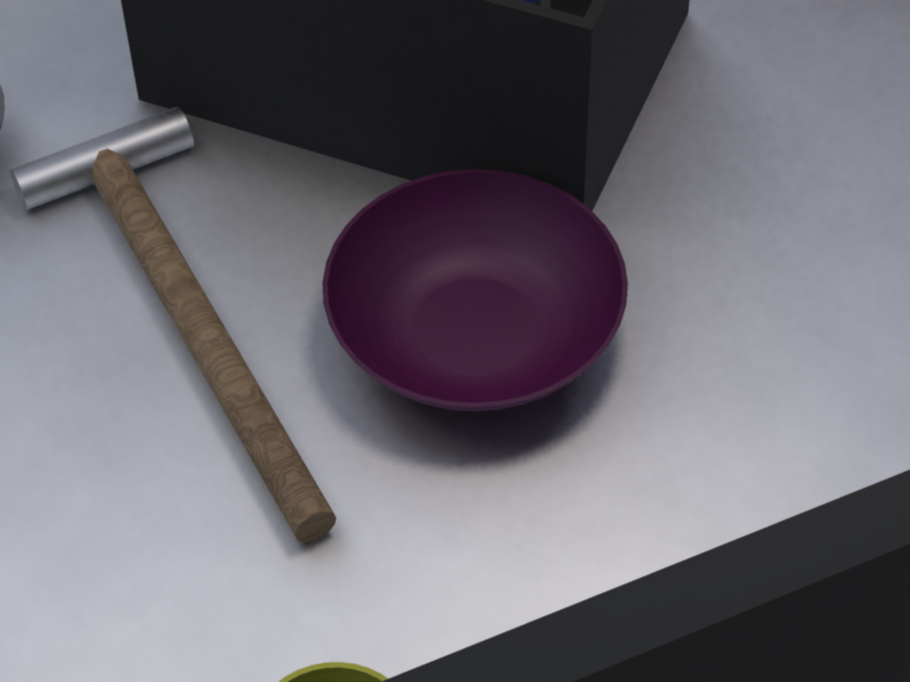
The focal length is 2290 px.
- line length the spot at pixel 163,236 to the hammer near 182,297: 0.05 meters
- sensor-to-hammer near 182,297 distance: 1.32 meters
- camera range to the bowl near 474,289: 1.35 meters
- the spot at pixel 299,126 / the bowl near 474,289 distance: 0.16 meters
